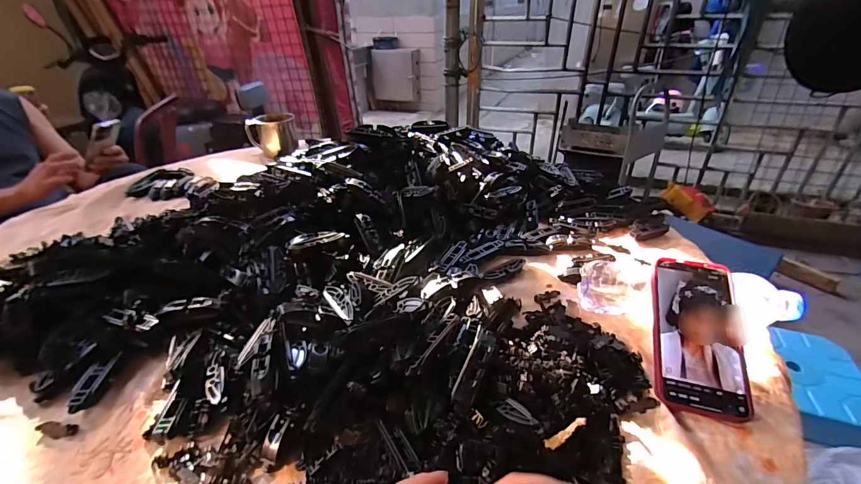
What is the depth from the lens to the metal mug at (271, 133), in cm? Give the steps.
Edges: (246, 134), (296, 134)
Physical size across the view ≈ 12.5 cm
Size in pixels = 296 - 246 = 50 px
Focal length ≈ 380 px
Distance from the camera = focal length · physical size / size in pixels = 380 · 12.5 / 50 = 95.0 cm
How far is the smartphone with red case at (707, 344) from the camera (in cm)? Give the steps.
Edges: (697, 261), (704, 415)
Physical size across the view ≈ 15.5 cm
Size in pixels = √((704 - 697)² + (415 - 261)²) = 154 px
Distance from the camera = focal length · physical size / size in pixels = 380 · 15.5 / 154 = 38.2 cm
